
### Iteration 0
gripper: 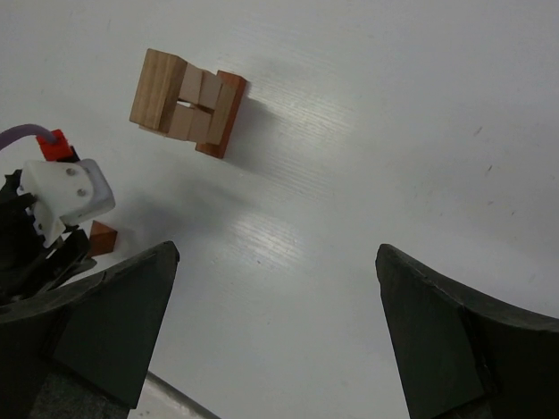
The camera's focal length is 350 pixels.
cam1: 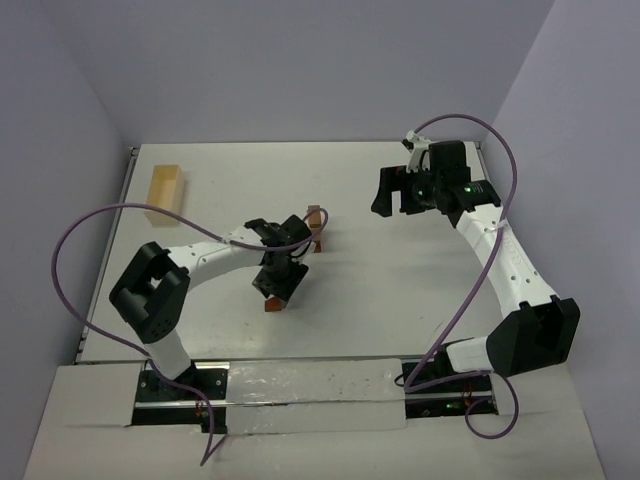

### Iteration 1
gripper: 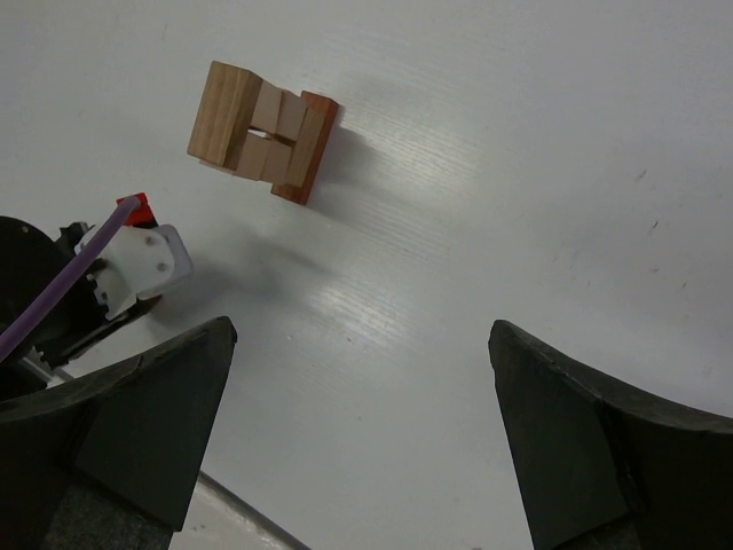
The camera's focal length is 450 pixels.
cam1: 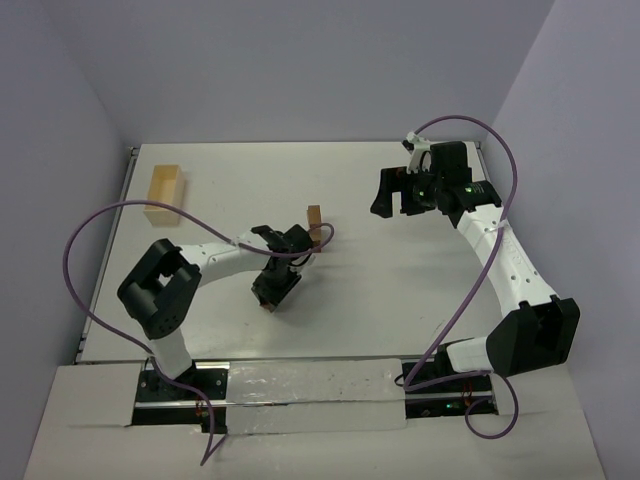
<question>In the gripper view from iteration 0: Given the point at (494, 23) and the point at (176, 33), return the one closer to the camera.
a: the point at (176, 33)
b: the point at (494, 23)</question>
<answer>b</answer>
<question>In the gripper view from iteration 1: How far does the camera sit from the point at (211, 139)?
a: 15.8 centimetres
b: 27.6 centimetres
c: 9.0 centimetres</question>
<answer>b</answer>
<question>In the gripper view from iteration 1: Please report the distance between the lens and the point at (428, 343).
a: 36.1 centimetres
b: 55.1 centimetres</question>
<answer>a</answer>
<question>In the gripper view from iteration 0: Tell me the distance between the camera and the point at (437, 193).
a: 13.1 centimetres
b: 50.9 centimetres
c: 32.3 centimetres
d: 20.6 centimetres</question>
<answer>c</answer>
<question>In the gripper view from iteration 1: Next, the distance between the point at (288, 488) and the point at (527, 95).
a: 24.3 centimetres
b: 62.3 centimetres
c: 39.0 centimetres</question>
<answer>c</answer>
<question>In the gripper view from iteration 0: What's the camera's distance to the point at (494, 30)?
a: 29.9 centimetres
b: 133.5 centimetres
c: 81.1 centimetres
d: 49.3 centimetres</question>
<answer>a</answer>
